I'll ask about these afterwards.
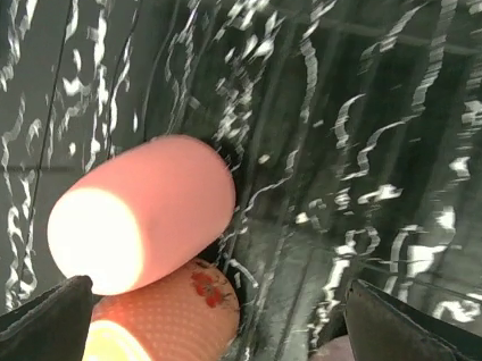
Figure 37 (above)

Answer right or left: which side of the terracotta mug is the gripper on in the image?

right

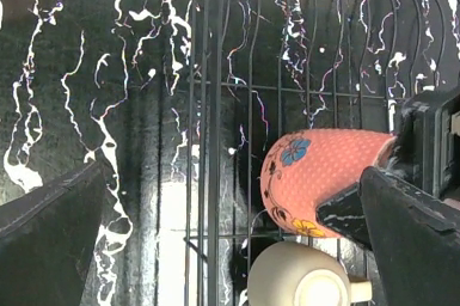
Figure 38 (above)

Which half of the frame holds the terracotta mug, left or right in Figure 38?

right

